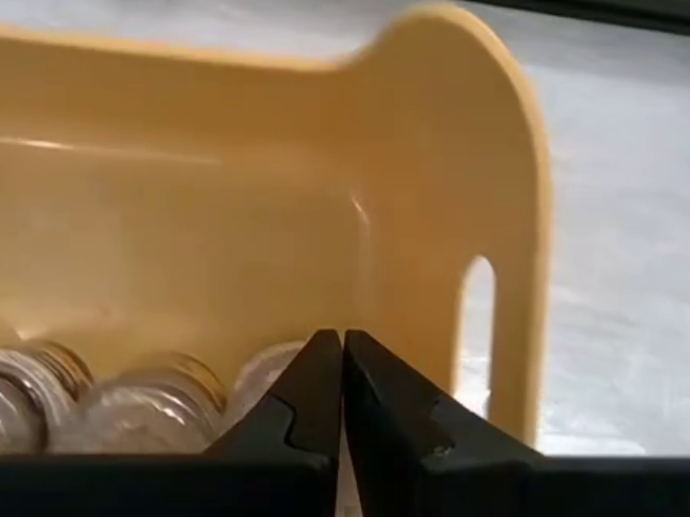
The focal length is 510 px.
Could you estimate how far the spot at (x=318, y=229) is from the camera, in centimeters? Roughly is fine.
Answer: 17
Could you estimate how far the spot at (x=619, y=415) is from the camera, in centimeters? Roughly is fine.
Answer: 19
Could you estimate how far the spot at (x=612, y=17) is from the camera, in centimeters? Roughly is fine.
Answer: 19
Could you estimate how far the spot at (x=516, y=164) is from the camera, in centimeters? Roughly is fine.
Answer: 11
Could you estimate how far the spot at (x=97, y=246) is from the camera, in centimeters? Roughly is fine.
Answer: 16
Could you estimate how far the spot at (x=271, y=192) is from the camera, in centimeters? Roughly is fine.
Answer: 17
